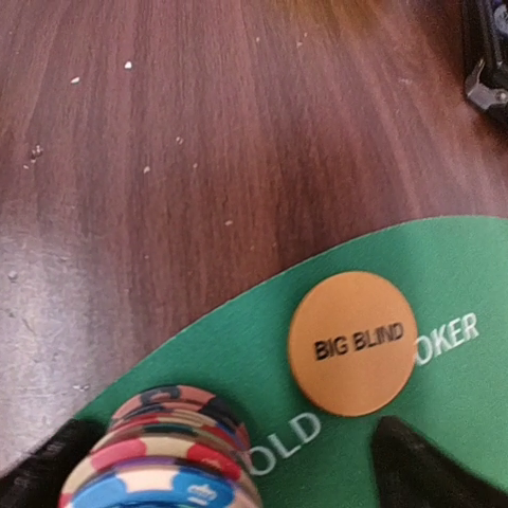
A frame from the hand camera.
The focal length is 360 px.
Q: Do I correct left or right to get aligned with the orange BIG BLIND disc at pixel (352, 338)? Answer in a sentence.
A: With respect to the fingers, the orange BIG BLIND disc at pixel (352, 338) is located on the right.
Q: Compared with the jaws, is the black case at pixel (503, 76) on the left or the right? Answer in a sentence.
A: To grasp the black case at pixel (503, 76), the jaws have to slide right.
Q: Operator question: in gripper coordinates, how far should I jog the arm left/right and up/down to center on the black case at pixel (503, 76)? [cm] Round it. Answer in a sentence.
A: Aligning the claw with the black case at pixel (503, 76) in the gripper's frame takes 14 centimeters to the right and 12 centimeters up.
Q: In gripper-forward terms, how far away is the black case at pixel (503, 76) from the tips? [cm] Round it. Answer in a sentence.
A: Moving straight along its axis, the tool tip reaches the level of the black case at pixel (503, 76) after 10 centimeters.
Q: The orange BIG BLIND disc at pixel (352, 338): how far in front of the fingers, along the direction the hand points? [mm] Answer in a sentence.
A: In the pointing direction, the distance still to close between the jaws and the orange BIG BLIND disc at pixel (352, 338) is 27 millimeters.
